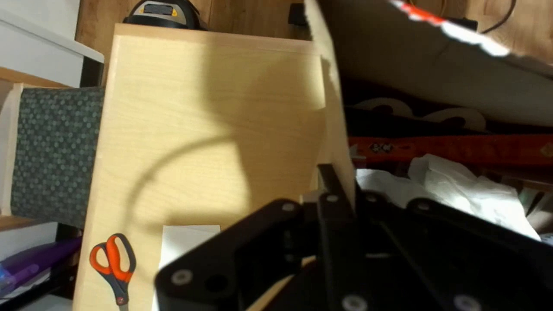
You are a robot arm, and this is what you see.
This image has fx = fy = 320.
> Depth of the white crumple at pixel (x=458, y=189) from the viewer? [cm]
24.5 centimeters
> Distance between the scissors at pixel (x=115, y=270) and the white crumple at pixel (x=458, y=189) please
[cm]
52.4 centimeters
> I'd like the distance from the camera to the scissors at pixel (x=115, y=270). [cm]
52.7 centimeters
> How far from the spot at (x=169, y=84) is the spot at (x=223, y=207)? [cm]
22.2 centimeters
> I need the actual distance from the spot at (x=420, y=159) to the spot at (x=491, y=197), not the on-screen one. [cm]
5.7 centimeters
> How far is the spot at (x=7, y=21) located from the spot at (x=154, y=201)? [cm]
92.1 centimeters
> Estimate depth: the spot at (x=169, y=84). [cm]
52.6 centimeters
